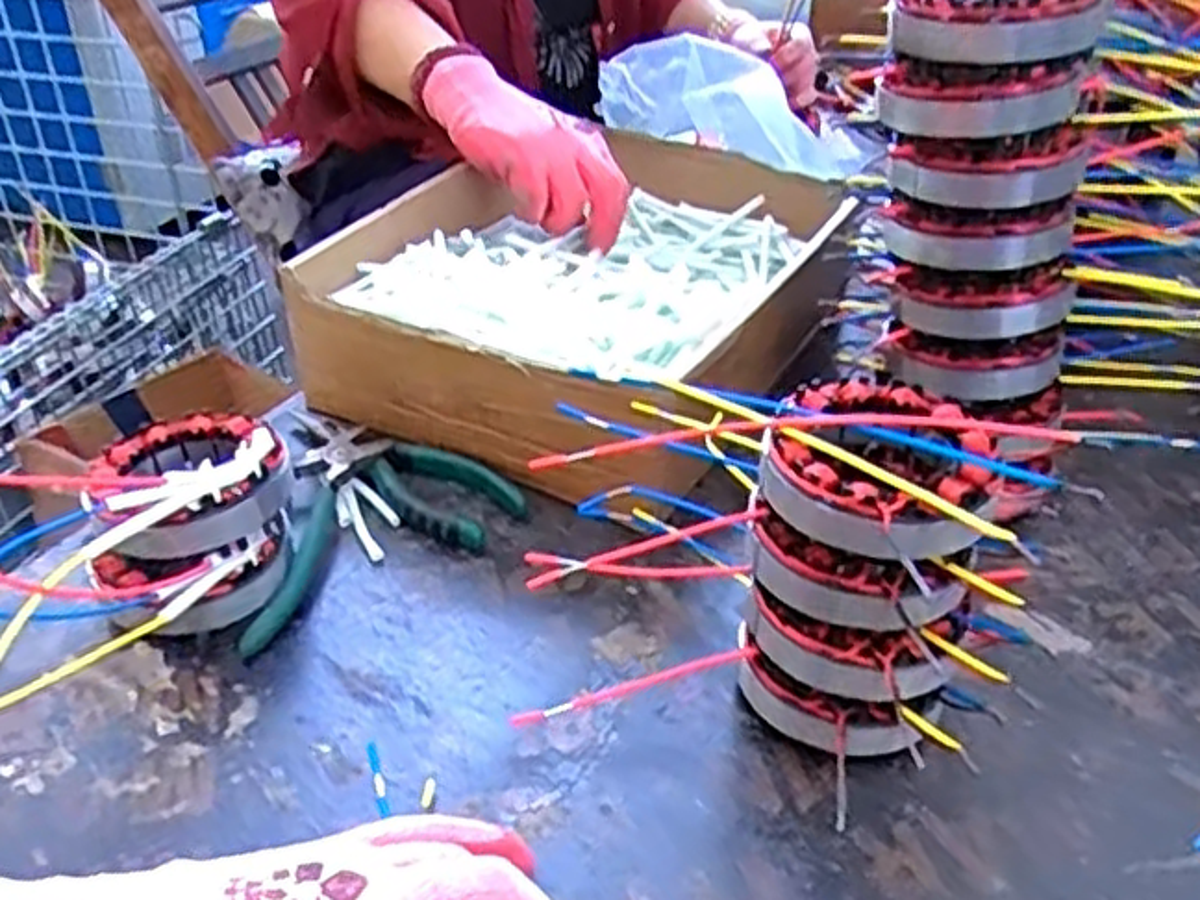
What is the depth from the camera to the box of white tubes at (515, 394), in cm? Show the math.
Opposite edges: (278, 277), (847, 277)
Actual size across the line of sight ≈ 36.5 cm
Size in pixels = 847 − 278 = 569 px
Focal length ≈ 1080 px
Distance = focal length × actual size / size in pixels = 1080 × 36.5 / 569 = 69.3 cm
